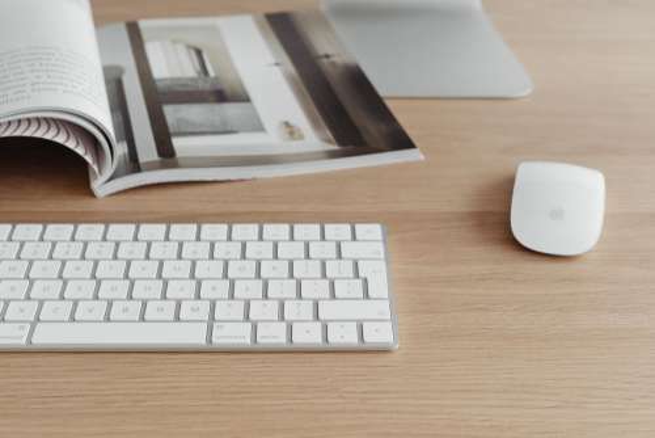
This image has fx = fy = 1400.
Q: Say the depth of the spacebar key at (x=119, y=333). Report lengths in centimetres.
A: It's 76.7 cm away.
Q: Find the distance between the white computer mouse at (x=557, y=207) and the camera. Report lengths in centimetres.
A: Close to 84.3 cm.
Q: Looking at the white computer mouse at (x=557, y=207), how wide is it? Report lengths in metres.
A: Looks like 0.060 m.
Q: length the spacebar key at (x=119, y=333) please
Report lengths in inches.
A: 3.8 in, roughly.
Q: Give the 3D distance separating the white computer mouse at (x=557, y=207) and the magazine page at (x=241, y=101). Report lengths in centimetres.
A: Close to 26.4 cm.
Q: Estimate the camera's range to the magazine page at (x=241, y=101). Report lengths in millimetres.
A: It's roughly 998 mm from the lens.
